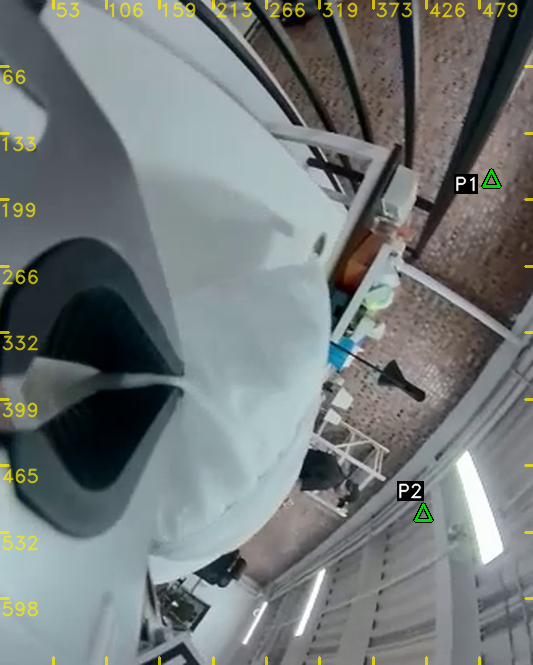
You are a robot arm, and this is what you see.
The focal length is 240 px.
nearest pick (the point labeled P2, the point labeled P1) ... the point labeled P1
